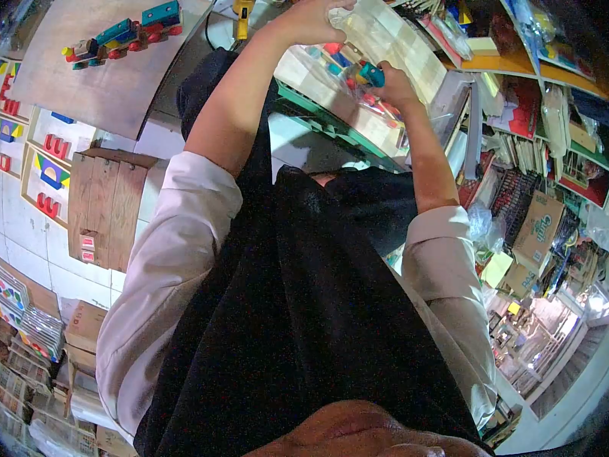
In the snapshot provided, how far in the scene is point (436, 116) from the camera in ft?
1.843

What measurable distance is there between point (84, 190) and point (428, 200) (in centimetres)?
88.0

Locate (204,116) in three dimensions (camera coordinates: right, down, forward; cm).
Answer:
(-11.5, -13.0, 23.1)

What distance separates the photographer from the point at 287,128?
30.80 inches

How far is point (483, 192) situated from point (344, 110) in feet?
2.753

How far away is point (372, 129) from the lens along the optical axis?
1.820ft

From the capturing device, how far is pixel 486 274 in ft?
3.786

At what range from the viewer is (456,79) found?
51.4 cm

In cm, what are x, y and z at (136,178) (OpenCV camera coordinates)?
(-48.4, -14.8, 53.7)

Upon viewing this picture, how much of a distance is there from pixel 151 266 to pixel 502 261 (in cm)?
181.2

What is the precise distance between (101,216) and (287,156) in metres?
0.682

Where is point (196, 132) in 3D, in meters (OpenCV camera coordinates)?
(-0.124, -0.113, 0.235)

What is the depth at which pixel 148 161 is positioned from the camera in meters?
0.561

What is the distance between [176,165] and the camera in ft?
0.772

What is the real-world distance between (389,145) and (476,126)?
0.271m

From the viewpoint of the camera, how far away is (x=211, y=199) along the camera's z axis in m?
0.235

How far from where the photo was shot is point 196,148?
0.238m

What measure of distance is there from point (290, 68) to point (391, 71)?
21.5 cm
